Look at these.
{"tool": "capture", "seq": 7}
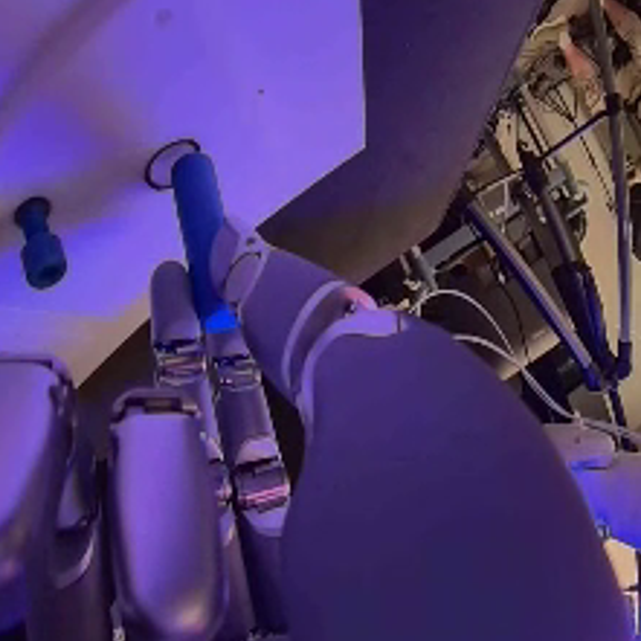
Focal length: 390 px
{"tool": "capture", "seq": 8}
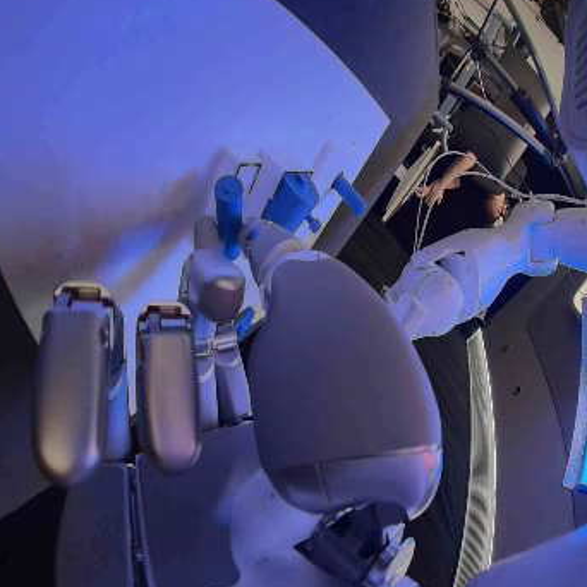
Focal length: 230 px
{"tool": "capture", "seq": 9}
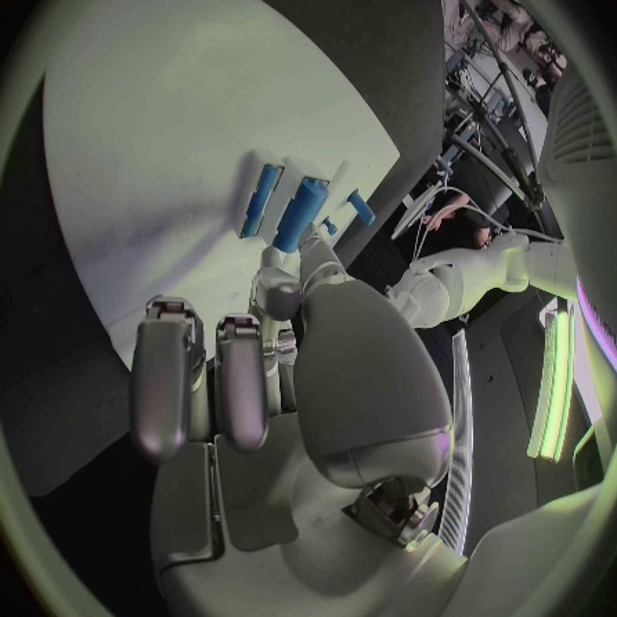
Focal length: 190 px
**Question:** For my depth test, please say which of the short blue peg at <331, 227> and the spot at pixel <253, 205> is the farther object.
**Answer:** The short blue peg at <331, 227>

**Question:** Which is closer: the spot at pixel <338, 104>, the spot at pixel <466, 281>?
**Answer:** The spot at pixel <338, 104>

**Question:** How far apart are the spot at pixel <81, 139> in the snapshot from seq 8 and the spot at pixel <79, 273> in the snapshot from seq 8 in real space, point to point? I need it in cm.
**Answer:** 5.4 centimetres

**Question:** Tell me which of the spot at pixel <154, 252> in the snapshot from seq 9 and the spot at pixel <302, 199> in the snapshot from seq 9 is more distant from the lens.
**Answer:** The spot at pixel <302, 199> in the snapshot from seq 9

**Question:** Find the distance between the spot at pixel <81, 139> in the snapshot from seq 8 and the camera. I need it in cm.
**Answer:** 4.9 centimetres

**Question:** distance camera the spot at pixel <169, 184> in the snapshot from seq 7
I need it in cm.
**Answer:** 14.4 centimetres

